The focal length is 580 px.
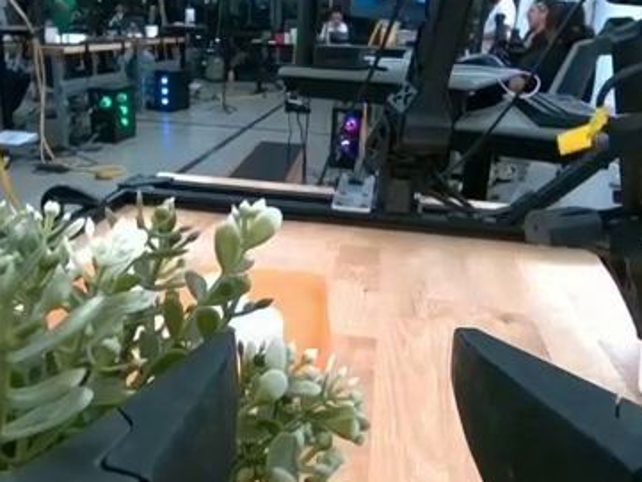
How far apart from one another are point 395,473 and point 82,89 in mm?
4118

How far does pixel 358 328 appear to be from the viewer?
0.483 m

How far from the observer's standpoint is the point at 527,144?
1057 millimetres

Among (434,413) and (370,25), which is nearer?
(434,413)

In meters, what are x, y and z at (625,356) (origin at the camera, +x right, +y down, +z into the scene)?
(0.245, 0.094, 0.477)

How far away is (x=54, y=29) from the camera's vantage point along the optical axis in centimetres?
366.1

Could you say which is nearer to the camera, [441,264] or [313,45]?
[441,264]

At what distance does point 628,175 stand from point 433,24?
30.8 cm

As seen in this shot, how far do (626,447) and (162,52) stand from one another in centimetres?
512.6

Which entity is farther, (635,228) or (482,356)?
(635,228)

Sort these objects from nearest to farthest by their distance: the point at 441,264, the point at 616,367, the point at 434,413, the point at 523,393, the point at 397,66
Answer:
the point at 523,393 → the point at 434,413 → the point at 616,367 → the point at 441,264 → the point at 397,66

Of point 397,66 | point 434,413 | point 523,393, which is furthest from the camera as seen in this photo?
point 397,66

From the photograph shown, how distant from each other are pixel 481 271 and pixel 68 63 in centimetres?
395.6

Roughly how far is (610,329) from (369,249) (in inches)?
9.94

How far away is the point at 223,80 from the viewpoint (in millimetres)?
4879

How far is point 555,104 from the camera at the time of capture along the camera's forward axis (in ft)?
3.790

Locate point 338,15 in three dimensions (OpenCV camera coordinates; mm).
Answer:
(39, -513, 1317)

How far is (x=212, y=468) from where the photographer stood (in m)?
0.082

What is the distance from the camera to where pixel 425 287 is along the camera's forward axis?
572mm

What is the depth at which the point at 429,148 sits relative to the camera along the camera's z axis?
685 millimetres

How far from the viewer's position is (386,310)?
0.520 metres

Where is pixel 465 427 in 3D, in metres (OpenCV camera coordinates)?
(0.025, 0.032, 0.101)

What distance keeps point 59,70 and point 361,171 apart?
3487 mm
